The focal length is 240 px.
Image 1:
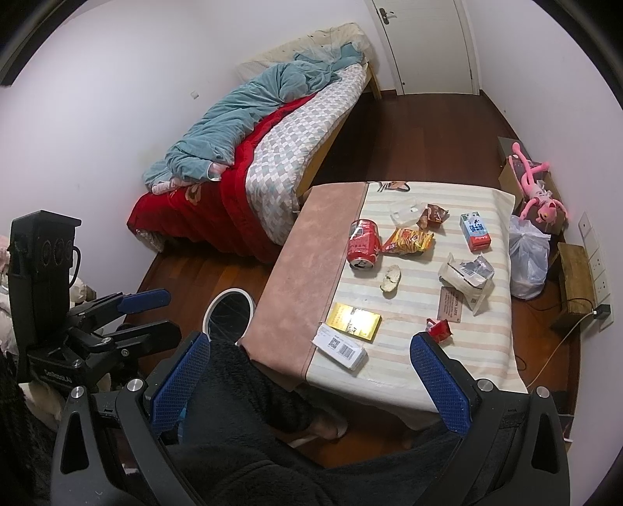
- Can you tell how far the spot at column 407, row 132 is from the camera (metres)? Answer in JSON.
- {"result_m": 1.53}
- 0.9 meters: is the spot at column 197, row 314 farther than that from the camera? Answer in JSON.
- {"result": true}
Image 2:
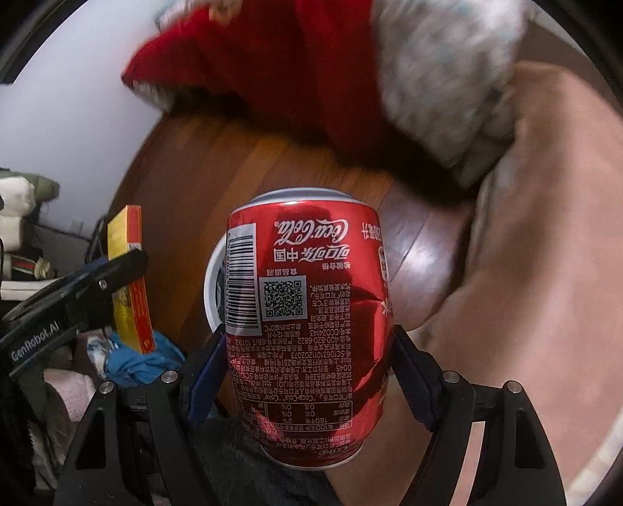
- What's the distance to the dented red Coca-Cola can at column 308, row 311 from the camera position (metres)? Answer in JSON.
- {"result_m": 0.08}
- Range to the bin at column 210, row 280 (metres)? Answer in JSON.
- {"result_m": 0.39}
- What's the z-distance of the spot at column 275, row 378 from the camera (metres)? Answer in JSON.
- {"result_m": 0.08}
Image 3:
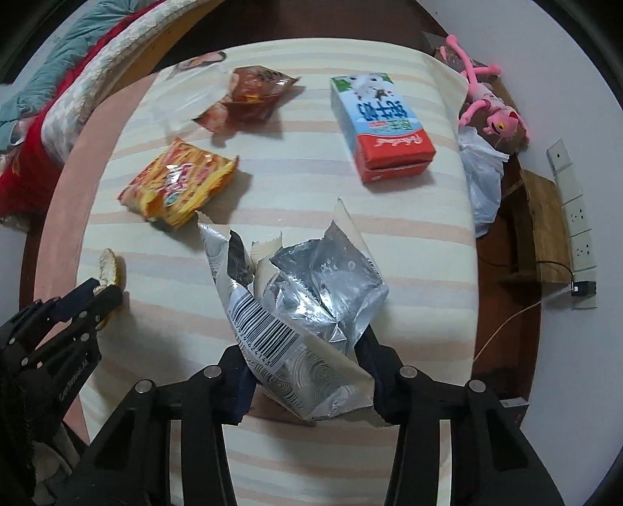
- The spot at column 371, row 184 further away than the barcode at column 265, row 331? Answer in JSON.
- {"result": true}
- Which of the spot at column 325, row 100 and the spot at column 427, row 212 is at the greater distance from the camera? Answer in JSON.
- {"result": "spot at column 325, row 100"}
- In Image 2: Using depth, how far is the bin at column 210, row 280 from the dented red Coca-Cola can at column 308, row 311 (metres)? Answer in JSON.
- {"result_m": 0.35}
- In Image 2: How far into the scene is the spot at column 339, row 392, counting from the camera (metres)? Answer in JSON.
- {"result_m": 0.08}
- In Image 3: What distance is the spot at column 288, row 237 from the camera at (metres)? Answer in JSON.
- {"result_m": 0.16}
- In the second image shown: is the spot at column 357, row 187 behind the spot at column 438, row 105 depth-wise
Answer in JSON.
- {"result": true}
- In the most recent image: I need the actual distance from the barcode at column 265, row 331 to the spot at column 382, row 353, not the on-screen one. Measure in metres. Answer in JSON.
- {"result_m": 0.05}
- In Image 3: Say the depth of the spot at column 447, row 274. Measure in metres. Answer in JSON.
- {"result_m": 0.14}
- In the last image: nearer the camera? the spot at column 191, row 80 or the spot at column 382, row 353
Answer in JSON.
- {"result": "spot at column 382, row 353"}
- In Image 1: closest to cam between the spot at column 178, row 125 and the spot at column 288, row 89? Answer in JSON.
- {"result": "spot at column 288, row 89"}
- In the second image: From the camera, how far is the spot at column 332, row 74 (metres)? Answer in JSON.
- {"result_m": 0.34}
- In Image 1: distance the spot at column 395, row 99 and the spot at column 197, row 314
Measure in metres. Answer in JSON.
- {"result_m": 2.65}
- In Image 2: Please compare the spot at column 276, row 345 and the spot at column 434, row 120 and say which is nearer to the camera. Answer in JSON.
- {"result": "spot at column 276, row 345"}
